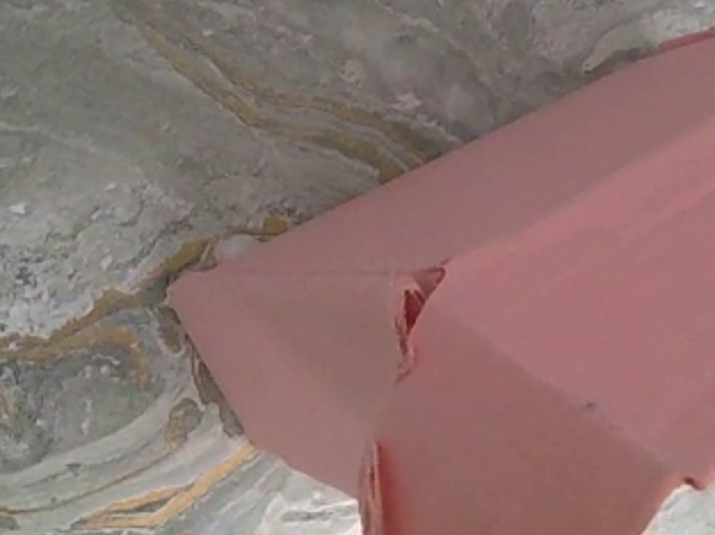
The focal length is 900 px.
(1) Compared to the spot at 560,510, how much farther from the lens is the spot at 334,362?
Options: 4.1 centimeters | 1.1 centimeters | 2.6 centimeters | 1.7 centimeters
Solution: 4.1 centimeters
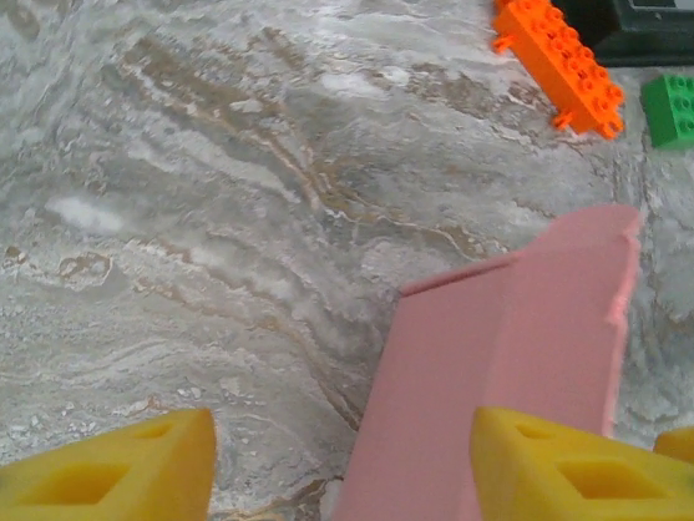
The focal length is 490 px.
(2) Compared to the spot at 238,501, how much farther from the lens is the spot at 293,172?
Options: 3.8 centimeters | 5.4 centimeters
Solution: 3.8 centimeters
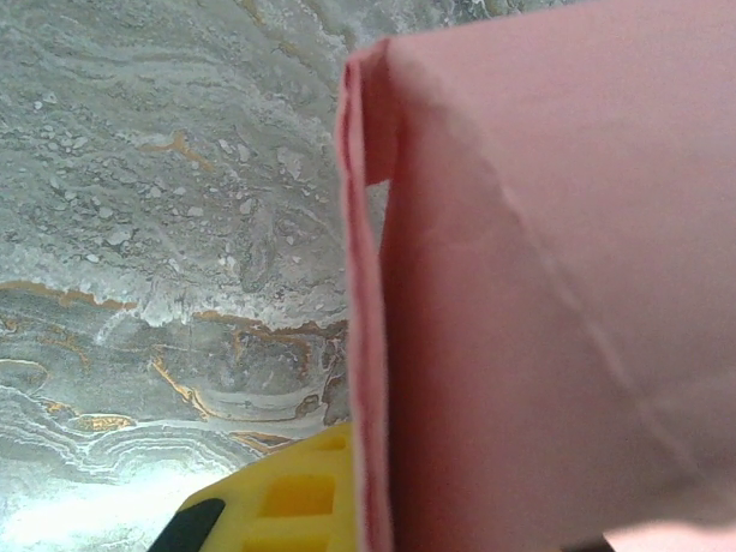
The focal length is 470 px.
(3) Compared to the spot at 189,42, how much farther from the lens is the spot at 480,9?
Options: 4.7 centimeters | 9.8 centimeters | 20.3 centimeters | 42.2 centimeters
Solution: 4.7 centimeters
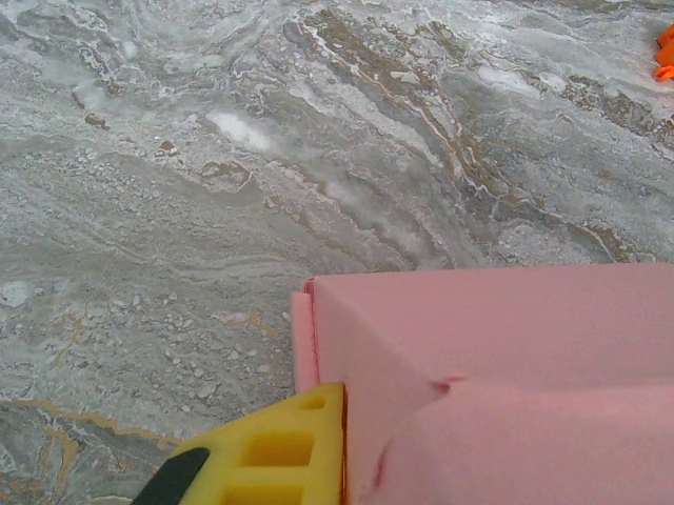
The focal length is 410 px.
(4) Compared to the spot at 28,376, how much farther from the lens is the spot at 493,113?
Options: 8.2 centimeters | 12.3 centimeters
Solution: 8.2 centimeters
